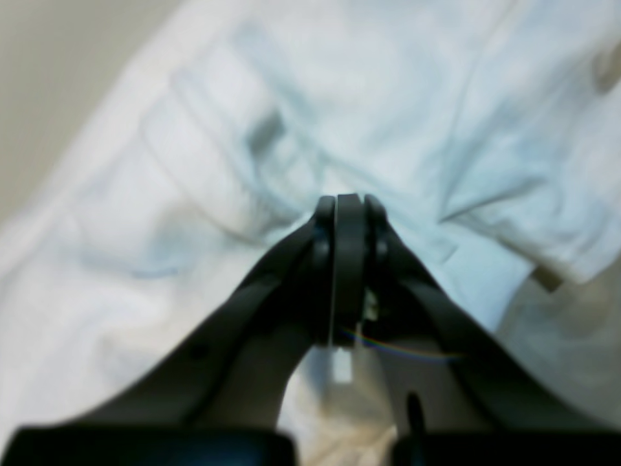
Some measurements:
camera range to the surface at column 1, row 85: 5.8 inches
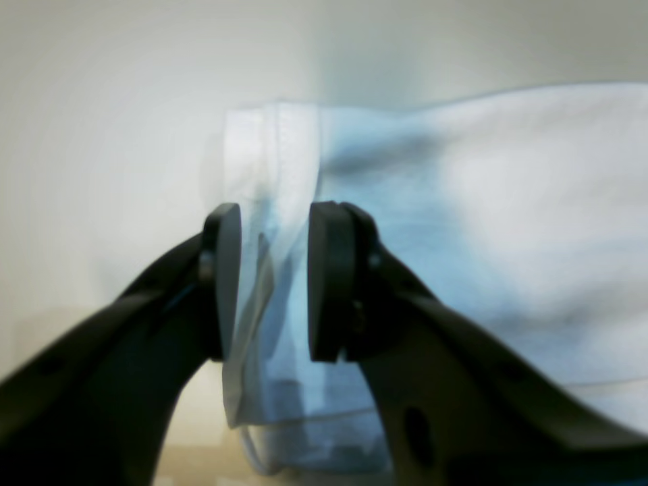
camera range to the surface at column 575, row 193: 6.4 inches
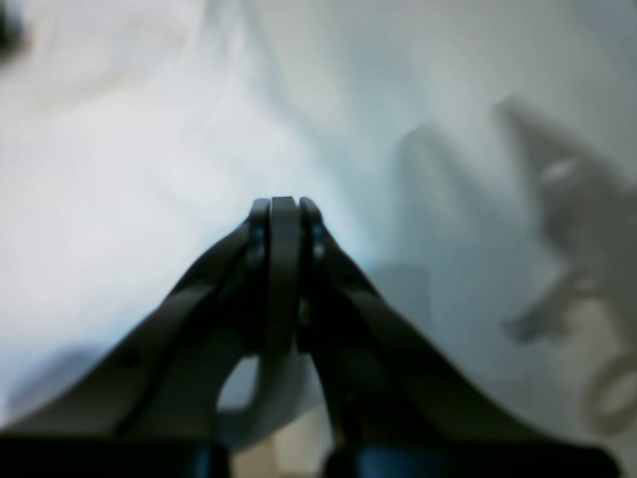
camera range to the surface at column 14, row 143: 5.5 inches
